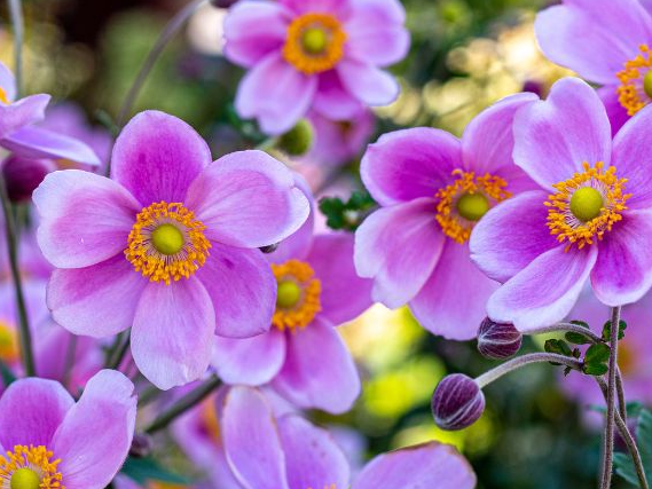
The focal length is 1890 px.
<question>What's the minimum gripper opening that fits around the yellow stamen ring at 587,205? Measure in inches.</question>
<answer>Looks like 0.7 inches.</answer>
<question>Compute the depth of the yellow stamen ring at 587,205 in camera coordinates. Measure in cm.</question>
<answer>I'd estimate 38.4 centimetres.</answer>
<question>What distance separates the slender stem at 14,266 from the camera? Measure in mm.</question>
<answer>I'd say 434 millimetres.</answer>
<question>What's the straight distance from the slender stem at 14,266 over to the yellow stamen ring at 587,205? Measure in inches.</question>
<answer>The distance is about 5.1 inches.</answer>
